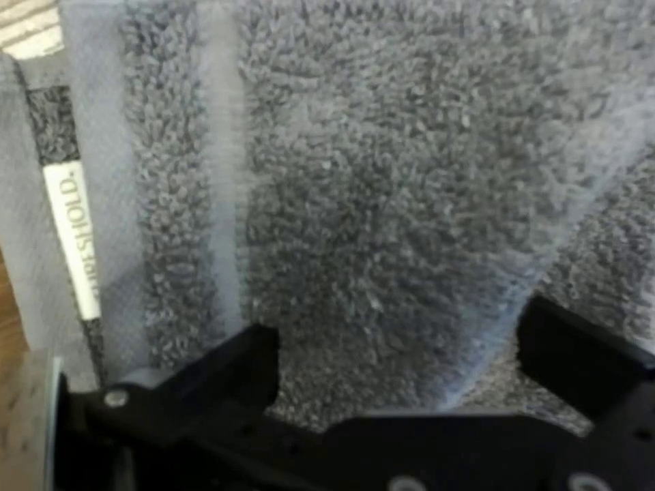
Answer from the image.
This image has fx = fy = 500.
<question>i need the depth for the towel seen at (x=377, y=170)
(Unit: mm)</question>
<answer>I'd estimate 128 millimeters.</answer>
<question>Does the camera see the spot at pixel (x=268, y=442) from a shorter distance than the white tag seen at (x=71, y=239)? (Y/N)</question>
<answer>Y</answer>
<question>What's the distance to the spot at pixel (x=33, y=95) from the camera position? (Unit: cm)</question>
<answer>It's 11.4 centimeters away.</answer>
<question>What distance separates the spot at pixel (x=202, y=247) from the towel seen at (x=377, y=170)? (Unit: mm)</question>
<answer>About 48 millimeters apart.</answer>
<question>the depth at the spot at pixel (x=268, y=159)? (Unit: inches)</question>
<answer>4.9 inches.</answer>
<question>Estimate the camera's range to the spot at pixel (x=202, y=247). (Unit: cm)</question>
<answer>Close to 12.5 centimeters.</answer>
